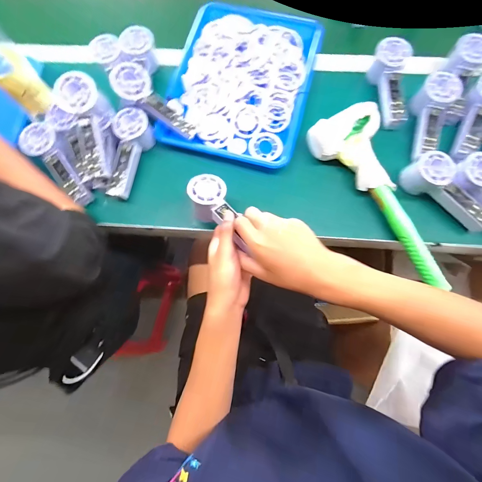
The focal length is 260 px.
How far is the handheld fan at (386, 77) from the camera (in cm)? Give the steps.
Opposite edges: (391, 37), (384, 129)
True size ≈ 17.1 cm
Size in the image = √((391 - 384)² + (129 - 37)²) = 92 px
Distance from the camera = focal length × true size / size in the image = 260 × 17.1 / 92 = 48.3 cm
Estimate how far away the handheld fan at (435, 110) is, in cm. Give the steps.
Opposite edges: (451, 73), (411, 160)
True size ≈ 17.1 cm
Size in the image = √((451 - 411)² + (160 - 73)²) = 96 px
Distance from the camera = focal length × true size / size in the image = 260 × 17.1 / 96 = 46.3 cm
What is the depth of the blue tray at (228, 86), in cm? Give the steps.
Opposite edges: (258, 9), (221, 158)
True size ≈ 30.0 cm
Size in the image = √((258 - 221)² + (158 - 9)²) = 154 px
Distance from the camera = focal length × true size / size in the image = 260 × 30.0 / 154 = 50.6 cm
